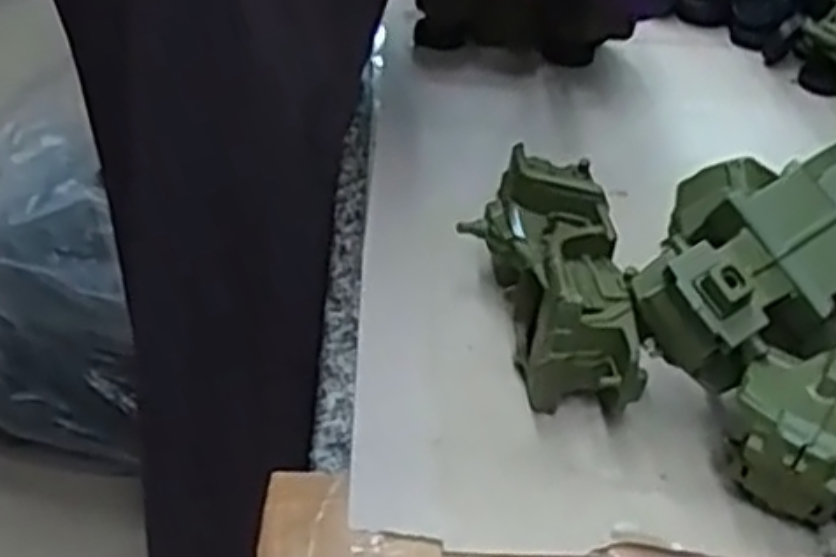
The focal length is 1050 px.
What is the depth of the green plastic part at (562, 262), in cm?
58.8
